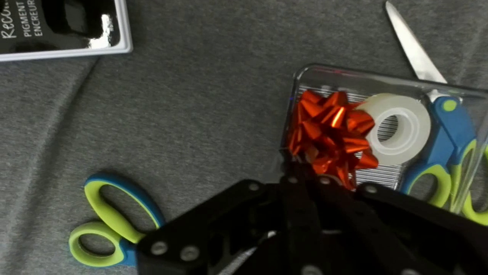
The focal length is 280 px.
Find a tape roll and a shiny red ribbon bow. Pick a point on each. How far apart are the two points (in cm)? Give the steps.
Tape roll: pixel (395, 150), depth: about 21.8 cm
Shiny red ribbon bow: pixel (331, 127), depth: about 16.8 cm
Difference in the image plane: about 6.8 cm
Depth difference = 21.8 - 16.8 = 5.0 cm
Total distance = sqrt(difference in the image plane^2 + depth difference^2) = sqrt(6.8^2 + 5.0^2) = 8.4 cm
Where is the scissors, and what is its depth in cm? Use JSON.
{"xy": [114, 228], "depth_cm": 22.8}
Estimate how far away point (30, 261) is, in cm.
24.6
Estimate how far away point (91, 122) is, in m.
0.215
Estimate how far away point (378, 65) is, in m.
0.218
